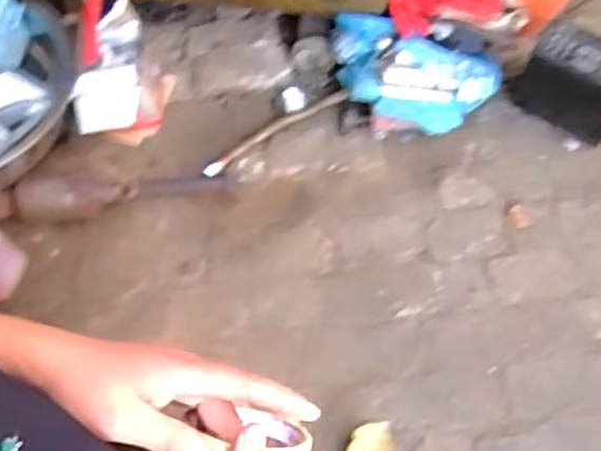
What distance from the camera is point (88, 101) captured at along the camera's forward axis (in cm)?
158.8

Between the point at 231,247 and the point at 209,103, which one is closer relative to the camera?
the point at 231,247

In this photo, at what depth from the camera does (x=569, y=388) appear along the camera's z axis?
135.6 cm

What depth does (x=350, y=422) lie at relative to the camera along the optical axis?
1.361 m

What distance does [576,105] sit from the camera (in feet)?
4.989

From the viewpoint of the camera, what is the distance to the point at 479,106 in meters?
1.571

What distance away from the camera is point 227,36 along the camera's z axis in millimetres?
1780

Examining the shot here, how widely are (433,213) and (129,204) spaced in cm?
66.9

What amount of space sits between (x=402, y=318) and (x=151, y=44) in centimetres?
96.1

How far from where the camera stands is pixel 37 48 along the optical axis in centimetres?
163.3

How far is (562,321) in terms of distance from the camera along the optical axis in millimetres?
1408

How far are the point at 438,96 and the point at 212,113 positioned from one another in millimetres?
556

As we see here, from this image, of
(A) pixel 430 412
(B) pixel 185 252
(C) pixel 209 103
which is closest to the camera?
(A) pixel 430 412

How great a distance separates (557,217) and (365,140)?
0.472 meters

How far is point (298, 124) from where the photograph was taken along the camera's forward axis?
166.5 centimetres

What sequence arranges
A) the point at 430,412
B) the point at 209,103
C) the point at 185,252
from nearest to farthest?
the point at 430,412
the point at 185,252
the point at 209,103

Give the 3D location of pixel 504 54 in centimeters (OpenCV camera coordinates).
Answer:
(47.0, -39.1, 157.8)

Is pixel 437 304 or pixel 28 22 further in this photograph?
pixel 28 22

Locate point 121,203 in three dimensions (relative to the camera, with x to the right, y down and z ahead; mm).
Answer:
(-389, -47, 1585)

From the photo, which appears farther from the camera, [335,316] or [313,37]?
[313,37]

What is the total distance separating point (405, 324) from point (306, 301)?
214 millimetres

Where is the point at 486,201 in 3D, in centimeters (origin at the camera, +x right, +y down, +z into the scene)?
(41.9, -5.3, 153.7)

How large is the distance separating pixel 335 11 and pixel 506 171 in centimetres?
53.0
